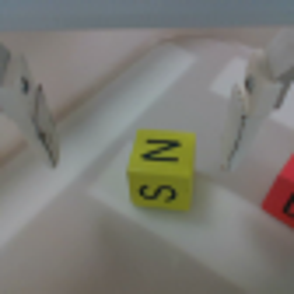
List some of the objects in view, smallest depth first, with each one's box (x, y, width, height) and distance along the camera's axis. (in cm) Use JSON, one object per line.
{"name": "yellow letter cube", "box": [130, 130, 66, 80], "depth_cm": 20.1}
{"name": "red letter cube", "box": [262, 158, 32, 70], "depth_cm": 20.8}

